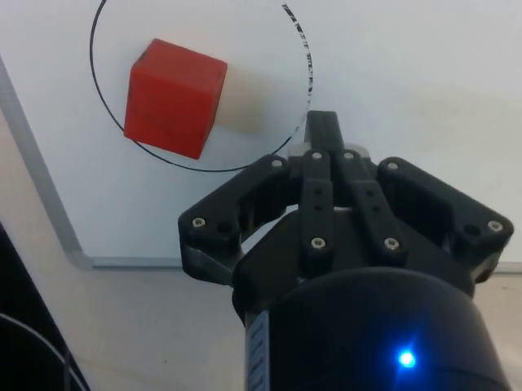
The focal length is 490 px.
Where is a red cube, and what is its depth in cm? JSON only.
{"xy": [176, 81], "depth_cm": 28.0}
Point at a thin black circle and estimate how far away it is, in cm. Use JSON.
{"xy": [308, 56], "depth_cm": 31.9}
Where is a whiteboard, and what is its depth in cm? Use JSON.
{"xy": [419, 76], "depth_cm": 31.9}
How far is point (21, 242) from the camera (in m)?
0.474
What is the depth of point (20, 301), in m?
0.539
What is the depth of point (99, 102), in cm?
35.9
